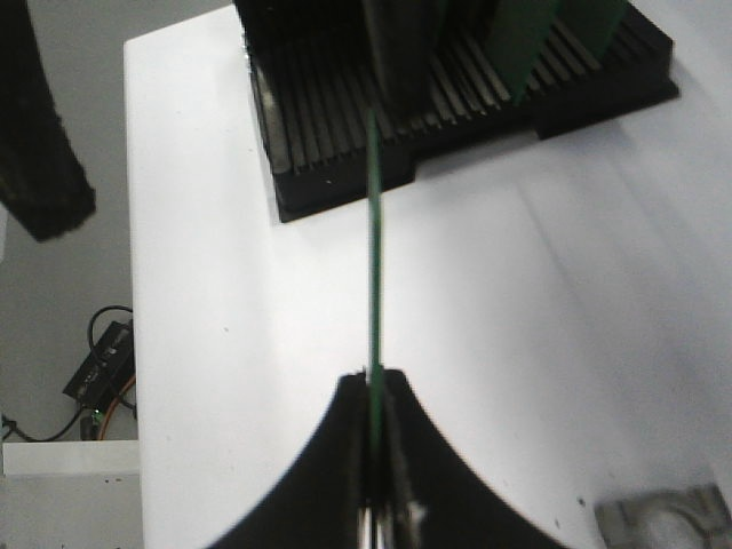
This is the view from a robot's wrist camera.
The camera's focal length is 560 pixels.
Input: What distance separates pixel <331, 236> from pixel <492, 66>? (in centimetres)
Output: 15.1 centimetres.
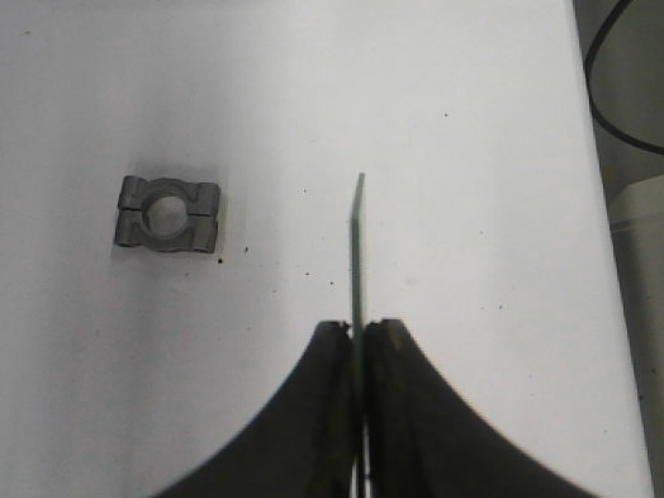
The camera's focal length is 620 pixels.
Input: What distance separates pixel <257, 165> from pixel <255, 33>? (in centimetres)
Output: 8.5 centimetres.
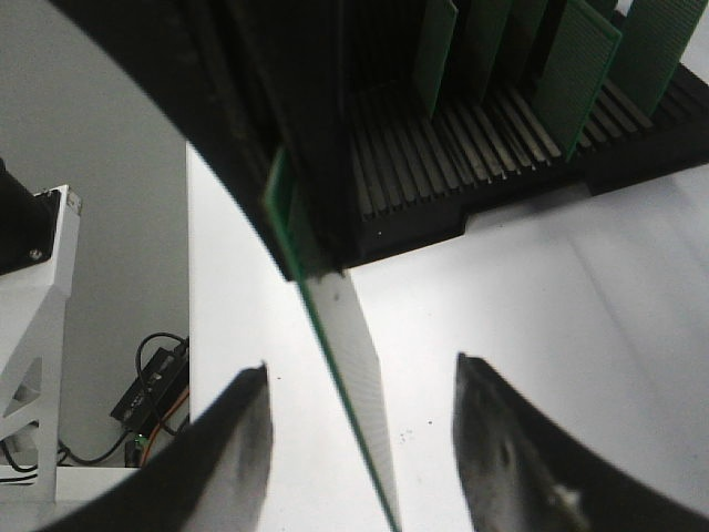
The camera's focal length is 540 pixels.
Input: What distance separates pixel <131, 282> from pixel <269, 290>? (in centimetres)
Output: 116.0 centimetres.
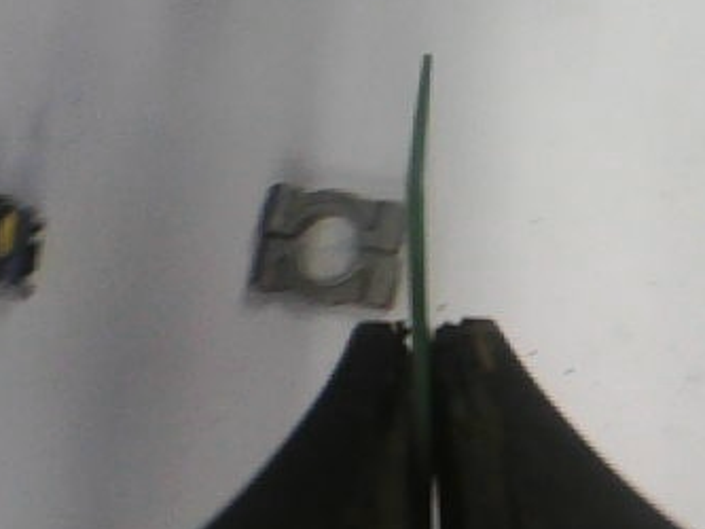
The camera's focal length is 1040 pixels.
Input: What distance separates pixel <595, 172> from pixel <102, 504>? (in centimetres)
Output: 20.9 centimetres.
